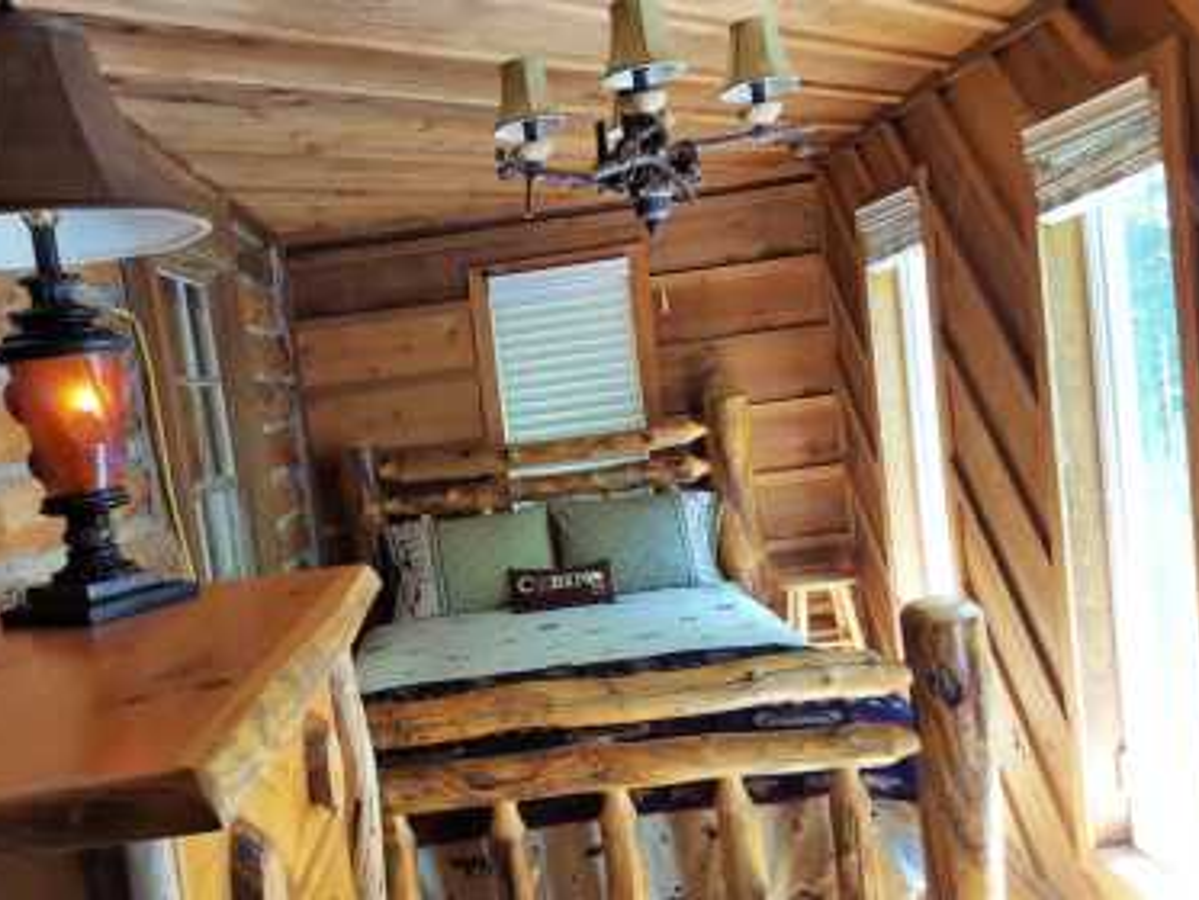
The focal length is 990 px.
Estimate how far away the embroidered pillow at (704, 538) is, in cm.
380.9
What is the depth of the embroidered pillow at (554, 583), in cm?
354.5
